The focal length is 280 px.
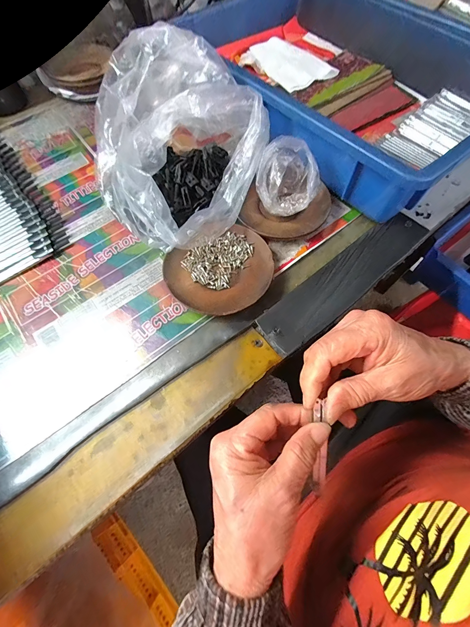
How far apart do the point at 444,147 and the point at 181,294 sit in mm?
403

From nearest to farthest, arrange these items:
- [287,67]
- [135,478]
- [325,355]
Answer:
[325,355] → [135,478] → [287,67]

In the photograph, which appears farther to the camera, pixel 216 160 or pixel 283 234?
pixel 216 160

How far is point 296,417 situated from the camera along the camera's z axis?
0.204 metres

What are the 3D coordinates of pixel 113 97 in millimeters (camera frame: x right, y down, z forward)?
(-143, -253, 326)

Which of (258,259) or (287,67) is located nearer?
(258,259)

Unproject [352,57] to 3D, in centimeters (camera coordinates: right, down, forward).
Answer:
(19.2, -41.9, 45.5)

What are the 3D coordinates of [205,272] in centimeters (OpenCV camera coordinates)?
(-3.3, -4.5, 30.5)

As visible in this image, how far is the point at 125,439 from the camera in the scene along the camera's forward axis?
0.246 m

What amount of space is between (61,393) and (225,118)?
34.8 cm

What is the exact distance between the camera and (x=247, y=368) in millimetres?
270

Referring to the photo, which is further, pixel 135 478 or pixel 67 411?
pixel 67 411

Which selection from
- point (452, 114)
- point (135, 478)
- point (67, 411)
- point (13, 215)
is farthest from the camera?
point (452, 114)

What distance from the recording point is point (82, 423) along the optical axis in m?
0.248

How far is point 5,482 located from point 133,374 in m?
0.129

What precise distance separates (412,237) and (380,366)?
202 mm

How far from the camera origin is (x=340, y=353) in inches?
7.38

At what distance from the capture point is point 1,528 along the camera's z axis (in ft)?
0.720

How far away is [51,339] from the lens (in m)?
0.286

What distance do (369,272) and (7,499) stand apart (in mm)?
394

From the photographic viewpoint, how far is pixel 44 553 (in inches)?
8.42

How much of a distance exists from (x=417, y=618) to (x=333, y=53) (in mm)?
707

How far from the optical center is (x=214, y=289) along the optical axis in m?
0.295
